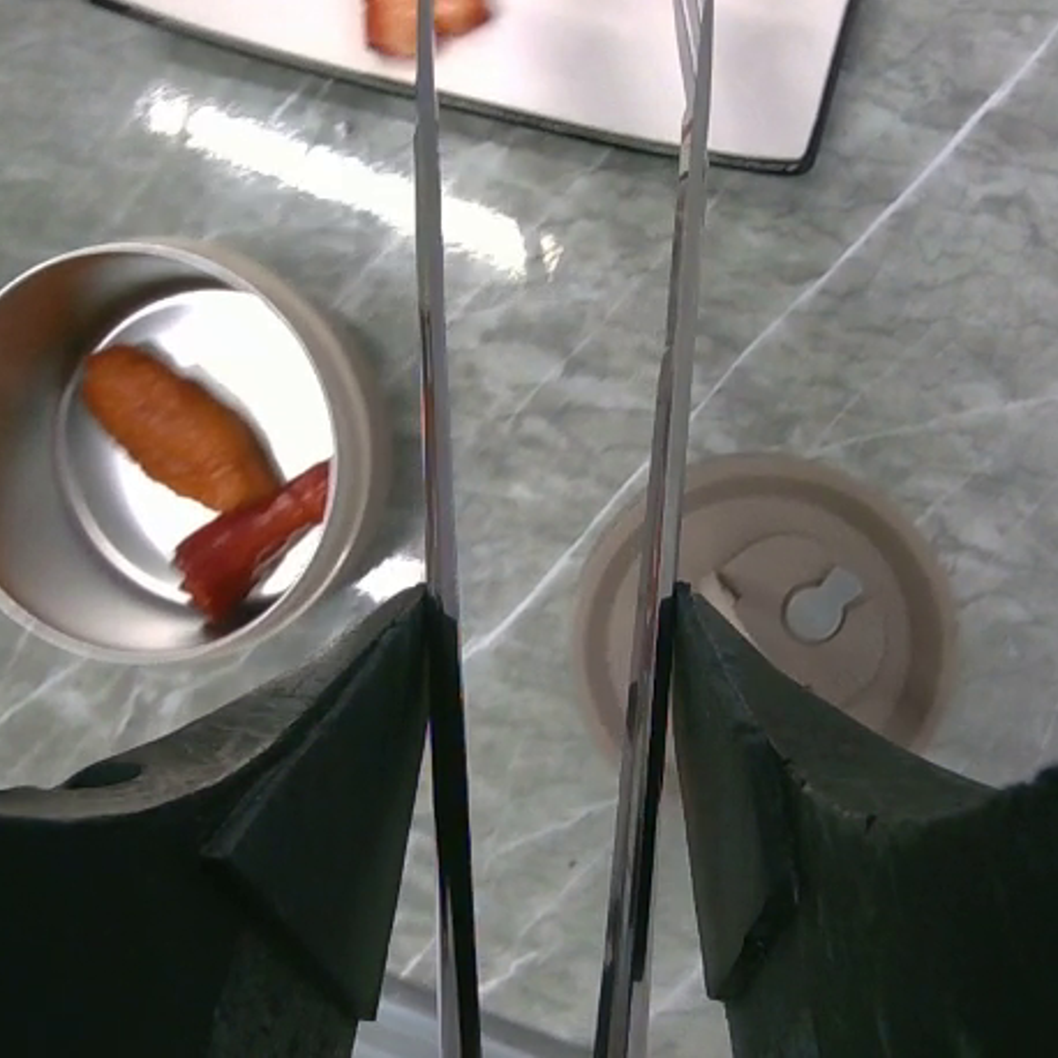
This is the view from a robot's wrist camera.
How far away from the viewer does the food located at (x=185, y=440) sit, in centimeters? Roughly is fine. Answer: 27 centimeters
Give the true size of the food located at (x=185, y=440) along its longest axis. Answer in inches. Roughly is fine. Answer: 3 inches
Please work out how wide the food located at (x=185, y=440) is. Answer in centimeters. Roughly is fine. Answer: 3 centimeters
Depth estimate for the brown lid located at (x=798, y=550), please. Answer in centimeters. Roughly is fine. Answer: 27 centimeters
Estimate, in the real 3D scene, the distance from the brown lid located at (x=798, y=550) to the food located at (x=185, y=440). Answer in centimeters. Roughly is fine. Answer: 18 centimeters
